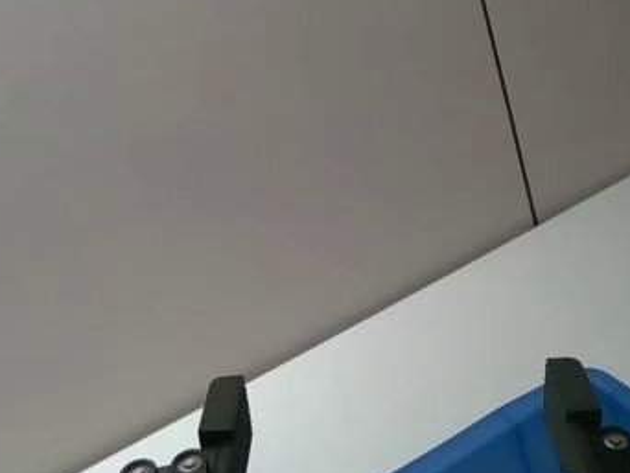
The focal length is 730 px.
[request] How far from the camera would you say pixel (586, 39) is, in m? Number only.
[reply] 0.622
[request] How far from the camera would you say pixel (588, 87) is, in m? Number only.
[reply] 0.637
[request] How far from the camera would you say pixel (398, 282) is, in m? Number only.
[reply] 0.611
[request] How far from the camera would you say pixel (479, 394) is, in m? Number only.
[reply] 0.474
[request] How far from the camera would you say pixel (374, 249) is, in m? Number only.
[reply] 0.594
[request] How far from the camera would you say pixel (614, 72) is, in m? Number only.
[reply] 0.644
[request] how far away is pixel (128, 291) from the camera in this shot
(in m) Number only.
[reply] 0.520
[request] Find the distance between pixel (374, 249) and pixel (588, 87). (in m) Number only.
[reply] 0.251
